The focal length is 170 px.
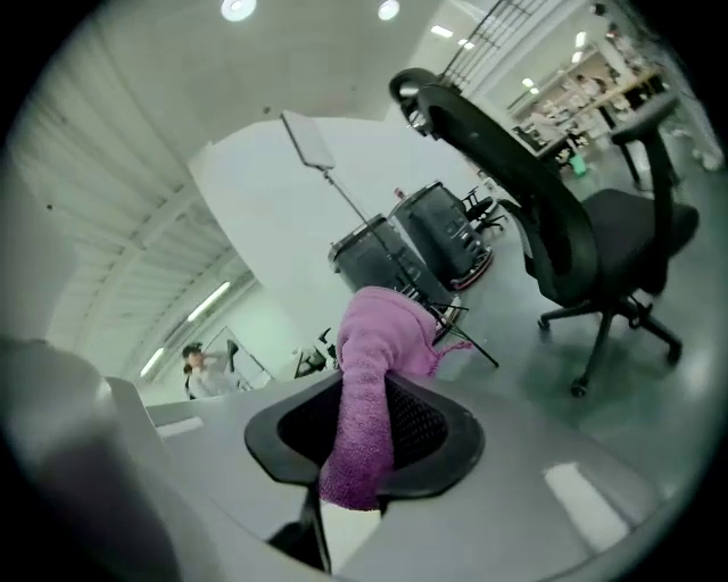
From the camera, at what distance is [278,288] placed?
94.1 centimetres

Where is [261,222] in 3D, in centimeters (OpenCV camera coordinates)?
(-70.6, -42.8, 101.1)

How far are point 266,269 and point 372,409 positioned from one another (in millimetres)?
1061

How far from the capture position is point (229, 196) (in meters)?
0.967

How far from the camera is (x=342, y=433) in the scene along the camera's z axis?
0.255 ft

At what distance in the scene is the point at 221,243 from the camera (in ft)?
8.055

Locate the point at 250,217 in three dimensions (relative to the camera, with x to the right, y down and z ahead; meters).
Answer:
(-0.781, -0.462, 0.992)

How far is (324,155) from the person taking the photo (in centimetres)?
90.7

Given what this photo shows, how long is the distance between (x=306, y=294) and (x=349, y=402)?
0.967 meters

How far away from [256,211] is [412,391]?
1.350 m

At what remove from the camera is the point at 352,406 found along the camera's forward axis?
0.085 meters

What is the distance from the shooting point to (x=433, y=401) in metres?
0.064

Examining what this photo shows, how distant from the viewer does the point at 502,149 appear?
235 millimetres

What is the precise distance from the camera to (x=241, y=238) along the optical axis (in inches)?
37.12

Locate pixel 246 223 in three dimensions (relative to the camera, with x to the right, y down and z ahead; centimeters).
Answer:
(-79.8, -41.6, 97.1)
